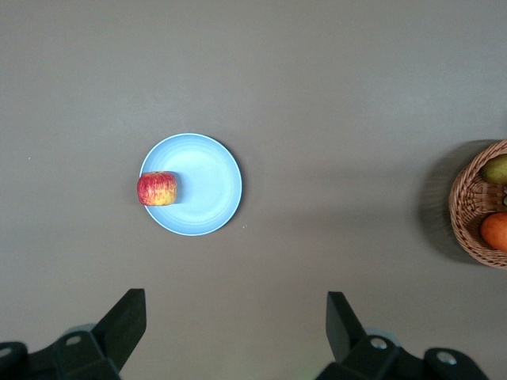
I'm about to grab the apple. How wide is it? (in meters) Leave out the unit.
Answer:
0.070
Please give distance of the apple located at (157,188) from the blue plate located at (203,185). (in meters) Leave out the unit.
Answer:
0.096
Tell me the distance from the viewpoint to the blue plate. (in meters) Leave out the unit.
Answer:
0.611
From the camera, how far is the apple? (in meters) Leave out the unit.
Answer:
0.548
